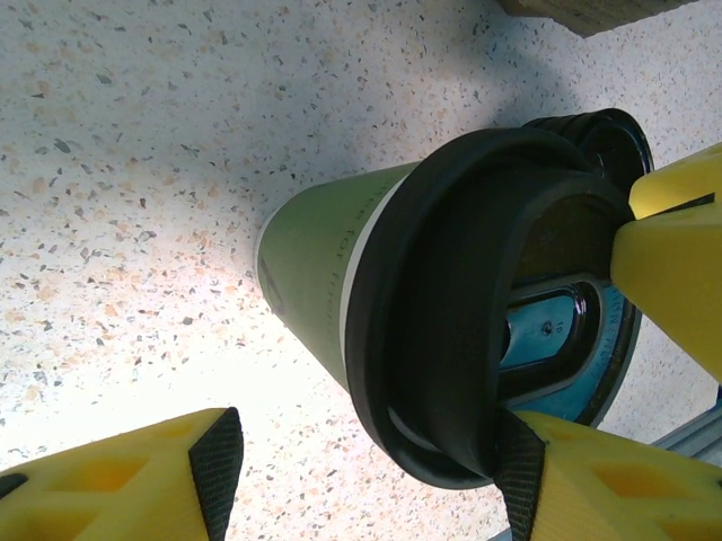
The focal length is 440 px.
Depth estimate for the spot at pixel column 178, row 32, please. Answer in a sentence. Measured from the camera, the spot at pixel column 178, row 32 is 15.5cm away.
Does the spot at pixel column 232, row 306 fall at a range of less than 37cm from the camera? Yep
Could you tell me how far apart the spot at pixel column 144, row 118 and the spot at pixel column 179, row 523 really are? Answer in a sentence. The vector from the spot at pixel column 144, row 118 to the spot at pixel column 179, row 523 has a length of 13.7cm.
